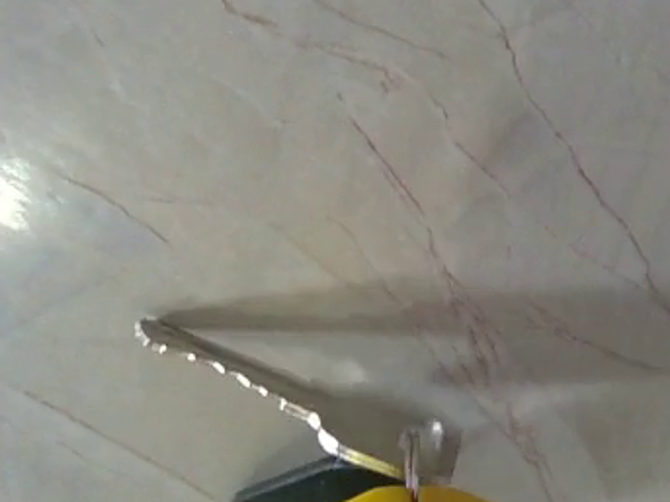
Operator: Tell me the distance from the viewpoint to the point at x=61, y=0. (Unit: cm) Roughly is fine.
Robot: 11 cm
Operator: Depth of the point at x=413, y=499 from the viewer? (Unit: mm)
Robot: 87 mm
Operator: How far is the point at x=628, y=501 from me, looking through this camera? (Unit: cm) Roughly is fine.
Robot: 13 cm
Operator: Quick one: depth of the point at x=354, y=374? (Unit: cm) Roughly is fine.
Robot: 13 cm
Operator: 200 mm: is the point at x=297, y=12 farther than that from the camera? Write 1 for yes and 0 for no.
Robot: 0
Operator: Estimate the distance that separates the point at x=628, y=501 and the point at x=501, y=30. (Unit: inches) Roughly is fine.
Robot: 3 in
